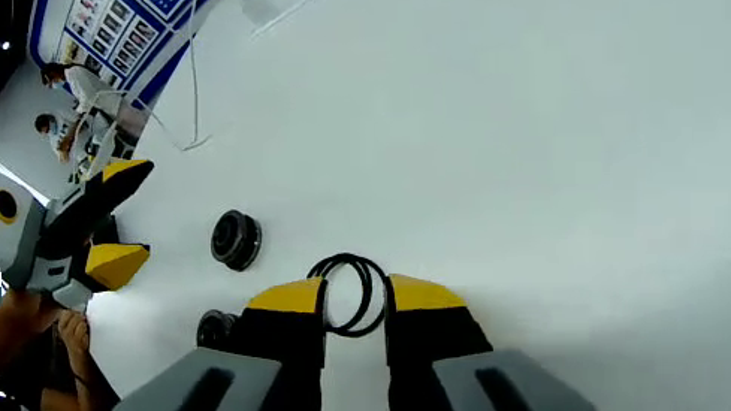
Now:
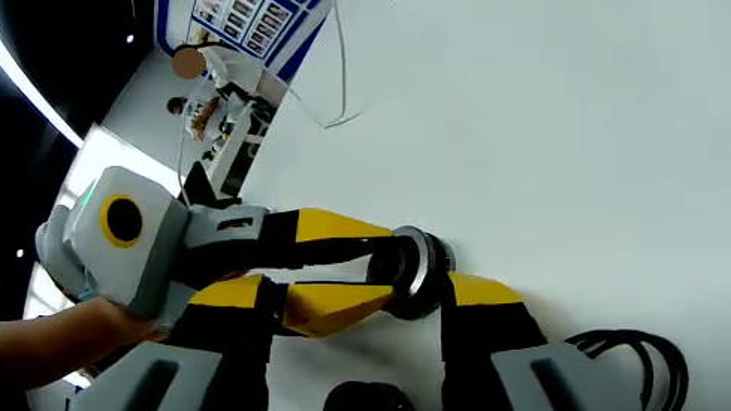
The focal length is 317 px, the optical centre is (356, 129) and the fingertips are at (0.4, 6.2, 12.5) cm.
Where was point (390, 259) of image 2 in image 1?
[222, 231]
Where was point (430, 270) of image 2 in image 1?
[243, 237]
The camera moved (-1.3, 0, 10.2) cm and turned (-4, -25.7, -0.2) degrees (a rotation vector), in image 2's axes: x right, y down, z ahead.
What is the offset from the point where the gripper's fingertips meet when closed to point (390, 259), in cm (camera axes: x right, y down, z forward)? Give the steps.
In image 1: (222, 231)
Lens distortion: too large to triangulate
Estimated depth ≈ 13.3 cm
Right of the camera ≈ 1.6 cm
Down from the camera ≈ 5.8 cm
From the fingertips = (right, down, depth) - fingertips = (1.6, 5.8, 13.3) - (0.4, 6.2, 12.5) = (1.2, -0.4, 0.8) cm
Is that point where the fingertips would close? maybe
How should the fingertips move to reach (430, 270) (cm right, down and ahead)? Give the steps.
In image 1: (243, 237)
Lens distortion: noticeable, but triangulation still works here
Without the rotation = (243, 237) rotated by (4, 25.7, 0.2) degrees = (390, 207)
Shift in y = 207 - 270 = -63 px
Pixels from centre = 207 - 129 = 78 px
Depth = (focal length × move down - pixels from centre × move ahead) / shift = (317 × 0 - 78 × 10.2) / (-63) = (0 - 795.6) / (-63) = -795.6 / (-63) = 12.6 cm
Right of the camera ≈ 3.3 cm
Down from the camera ≈ 6.1 cm
From the fingertips = (right, down, depth) - fingertips = (3.3, 6.1, 12.6) - (0.4, 6.2, 12.5) = (2.9, -0.1, 0.1) cm
Is that point where the fingertips would close? maybe
